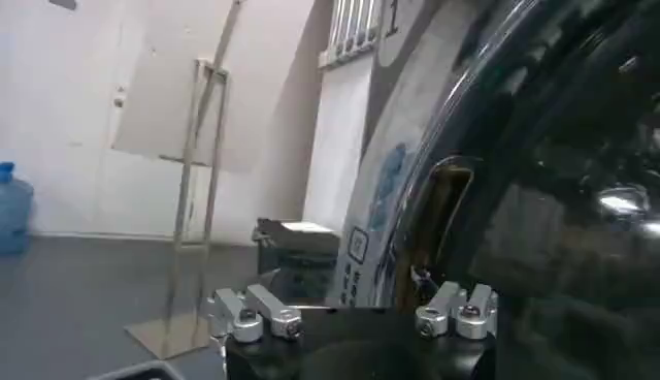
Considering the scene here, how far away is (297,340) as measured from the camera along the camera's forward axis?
132 mm

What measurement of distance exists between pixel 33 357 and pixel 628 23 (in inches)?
59.36

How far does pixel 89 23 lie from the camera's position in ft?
8.257

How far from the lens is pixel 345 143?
6.120 feet

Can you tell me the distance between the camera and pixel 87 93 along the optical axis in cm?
256.7

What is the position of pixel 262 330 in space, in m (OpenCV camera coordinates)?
(-0.029, 0.053, 0.136)

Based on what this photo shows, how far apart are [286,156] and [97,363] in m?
2.392

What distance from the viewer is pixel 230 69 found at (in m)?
1.375

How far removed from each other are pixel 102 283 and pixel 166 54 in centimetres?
125.0

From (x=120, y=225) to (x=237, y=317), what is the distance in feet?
10.200

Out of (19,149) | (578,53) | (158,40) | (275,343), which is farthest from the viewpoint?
(19,149)

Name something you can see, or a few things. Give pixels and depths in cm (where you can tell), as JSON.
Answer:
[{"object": "blue water bottle", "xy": [12, 207]}, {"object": "metal stand", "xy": [197, 207], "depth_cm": 292.9}]

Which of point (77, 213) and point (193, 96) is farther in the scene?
point (77, 213)

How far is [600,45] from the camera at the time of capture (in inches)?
6.99

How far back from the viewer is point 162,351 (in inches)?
46.55

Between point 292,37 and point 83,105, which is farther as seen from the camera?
point 83,105

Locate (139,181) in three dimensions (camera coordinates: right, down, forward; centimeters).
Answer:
(-160.0, -12.8, 279.2)

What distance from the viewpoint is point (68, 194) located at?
2.566m
